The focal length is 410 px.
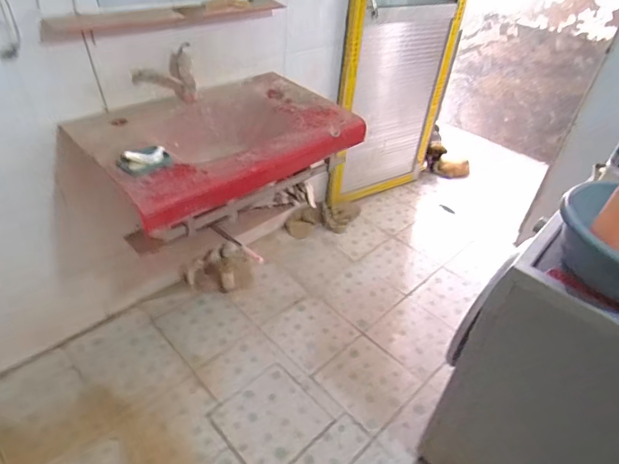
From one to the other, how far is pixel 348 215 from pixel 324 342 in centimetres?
81.1

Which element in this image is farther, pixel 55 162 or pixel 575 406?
pixel 55 162

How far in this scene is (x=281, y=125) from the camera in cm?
135.2

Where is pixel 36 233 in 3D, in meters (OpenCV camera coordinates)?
(-0.840, 0.006, 1.269)

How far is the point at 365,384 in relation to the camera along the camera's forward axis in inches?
59.32

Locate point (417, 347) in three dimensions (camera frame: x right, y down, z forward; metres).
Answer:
(0.421, 0.450, 1.611)

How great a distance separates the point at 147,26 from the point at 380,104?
129.4 centimetres

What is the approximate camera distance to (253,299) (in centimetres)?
173.4

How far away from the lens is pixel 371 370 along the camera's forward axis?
156.3 cm

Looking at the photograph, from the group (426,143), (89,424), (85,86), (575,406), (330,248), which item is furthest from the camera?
(426,143)

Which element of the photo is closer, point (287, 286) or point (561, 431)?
point (561, 431)

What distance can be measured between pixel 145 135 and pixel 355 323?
1.071 m

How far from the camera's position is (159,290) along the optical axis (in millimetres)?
1648

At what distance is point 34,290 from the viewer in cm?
133.7

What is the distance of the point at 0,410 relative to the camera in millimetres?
1287

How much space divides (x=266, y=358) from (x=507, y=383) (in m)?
0.851

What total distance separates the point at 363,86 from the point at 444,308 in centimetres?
119.0

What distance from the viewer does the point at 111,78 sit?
1203mm

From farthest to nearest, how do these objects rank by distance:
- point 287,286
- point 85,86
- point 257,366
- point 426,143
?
point 426,143 > point 287,286 > point 257,366 > point 85,86

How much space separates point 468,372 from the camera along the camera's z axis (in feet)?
3.476

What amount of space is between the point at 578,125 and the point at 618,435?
1.362 m

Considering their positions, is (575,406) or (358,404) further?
(358,404)

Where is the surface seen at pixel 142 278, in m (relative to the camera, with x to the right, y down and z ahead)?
(-0.643, 0.180, 1.584)
